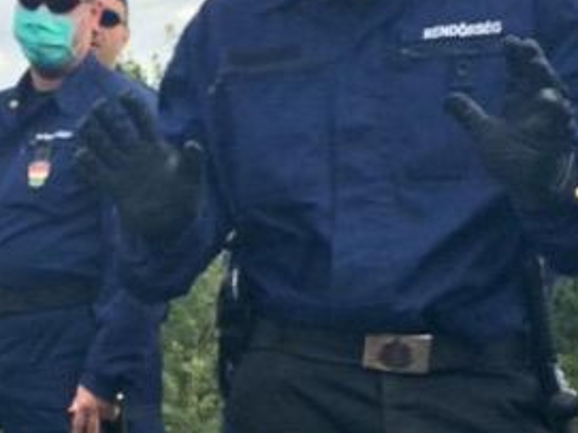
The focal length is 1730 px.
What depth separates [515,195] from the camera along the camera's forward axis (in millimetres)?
2917

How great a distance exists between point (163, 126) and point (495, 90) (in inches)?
27.2

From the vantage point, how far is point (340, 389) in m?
3.08

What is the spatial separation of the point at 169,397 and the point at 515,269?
1540cm

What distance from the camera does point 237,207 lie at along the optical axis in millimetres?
3295

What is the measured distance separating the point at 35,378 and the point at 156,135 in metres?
2.33

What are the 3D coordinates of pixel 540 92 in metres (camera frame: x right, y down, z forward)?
(0.39, -0.20, 2.80)

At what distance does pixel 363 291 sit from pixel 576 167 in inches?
16.8

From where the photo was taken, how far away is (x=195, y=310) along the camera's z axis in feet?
63.9

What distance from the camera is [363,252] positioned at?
3073mm

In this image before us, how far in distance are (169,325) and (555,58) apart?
54.3 feet

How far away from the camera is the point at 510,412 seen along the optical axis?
310cm

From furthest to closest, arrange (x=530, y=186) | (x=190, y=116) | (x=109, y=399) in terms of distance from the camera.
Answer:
(x=109, y=399), (x=190, y=116), (x=530, y=186)

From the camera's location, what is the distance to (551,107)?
2.79m

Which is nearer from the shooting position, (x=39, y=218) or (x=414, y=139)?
(x=414, y=139)

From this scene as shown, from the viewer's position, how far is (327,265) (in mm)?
3130

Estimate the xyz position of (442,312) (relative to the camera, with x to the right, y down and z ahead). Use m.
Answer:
(0.26, 0.17, 3.06)

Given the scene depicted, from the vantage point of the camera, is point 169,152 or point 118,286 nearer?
point 169,152

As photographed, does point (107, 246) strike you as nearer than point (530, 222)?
No

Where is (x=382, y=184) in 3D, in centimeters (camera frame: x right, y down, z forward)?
(16, -6, 311)

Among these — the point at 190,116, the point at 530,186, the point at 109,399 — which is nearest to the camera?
the point at 530,186

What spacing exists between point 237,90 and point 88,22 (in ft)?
8.15

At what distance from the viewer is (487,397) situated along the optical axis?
3076 mm
